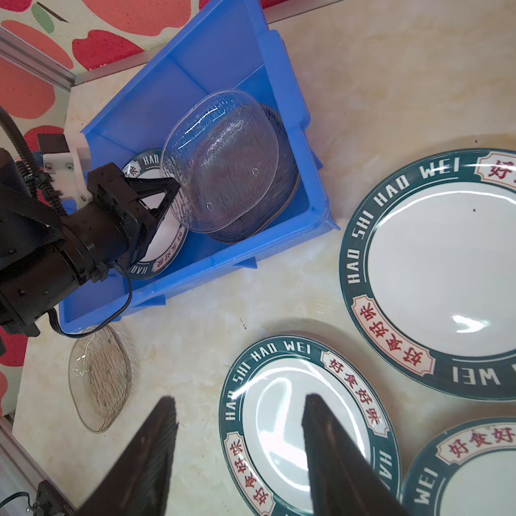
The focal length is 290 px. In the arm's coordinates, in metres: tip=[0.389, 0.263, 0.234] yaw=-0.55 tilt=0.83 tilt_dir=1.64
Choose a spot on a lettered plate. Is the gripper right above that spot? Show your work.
Lettered plate: pixel (510, 466)
Spot straight below the gripper: (358, 339)
Gap right in the picture ≈ 0.100 m
Gap up in the picture ≈ -0.081 m
Picture right, in the arm's axes = (cos(yaw), sin(yaw)) = (cos(-0.55), sin(-0.55)) = (0.853, -0.523)
Picture up, in the arm's axes = (-sin(yaw), cos(yaw)) = (0.523, 0.853)
Move = gap right · picture right + gap up · picture up = 0.100 · (0.853, -0.523) + (-0.081) · (0.523, 0.853) = (0.043, -0.121) m
Target = tip + move = (0.389, 0.263) + (0.043, -0.121) = (0.432, 0.142) m
Distance to move = √(0.043² + (-0.121)²) = 0.128 m
Lined up (within 0.02 m)? 0.128 ≥ 0.02, so no
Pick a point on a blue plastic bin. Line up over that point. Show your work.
Blue plastic bin: pixel (226, 52)
Spot straight below the gripper: (358, 339)
Gap right in the picture ≈ -0.110 m
Gap up in the picture ≈ 0.296 m
Picture right, in the arm's axes = (cos(yaw), sin(yaw)) = (cos(-0.55), sin(-0.55)) = (0.853, -0.523)
Picture up, in the arm's axes = (-sin(yaw), cos(yaw)) = (0.523, 0.853)
Move = gap right · picture right + gap up · picture up = -0.110 · (0.853, -0.523) + 0.296 · (0.523, 0.853) = (0.061, 0.310) m
Target = tip + move = (0.389, 0.263) + (0.061, 0.310) = (0.450, 0.573) m
Distance to move = √(0.061² + 0.310²) = 0.316 m
Already lined up (within 0.02 m)? 0.316 ≥ 0.02, so no
